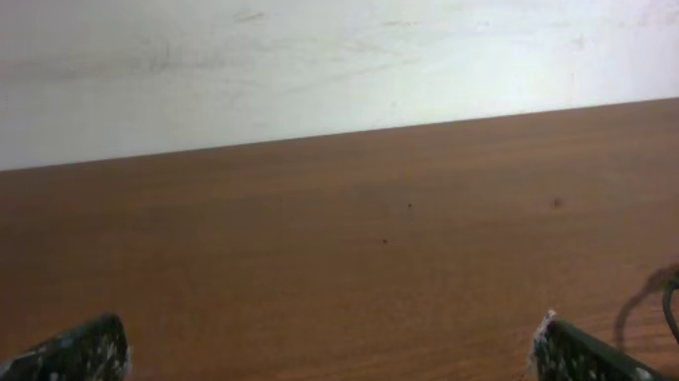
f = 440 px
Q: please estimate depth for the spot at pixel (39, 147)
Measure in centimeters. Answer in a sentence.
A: From the viewpoint of this photo, the spot at pixel (39, 147) is 60.0 cm away.
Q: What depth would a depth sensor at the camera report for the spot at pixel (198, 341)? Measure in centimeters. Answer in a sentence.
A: From where the picture was taken, the spot at pixel (198, 341) is about 31.7 cm away.
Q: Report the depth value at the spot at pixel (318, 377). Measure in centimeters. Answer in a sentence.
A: The spot at pixel (318, 377) sits 28.4 cm from the camera.
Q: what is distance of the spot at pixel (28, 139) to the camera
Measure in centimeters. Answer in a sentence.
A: As far as I can tell, the spot at pixel (28, 139) is 59.3 cm from the camera.
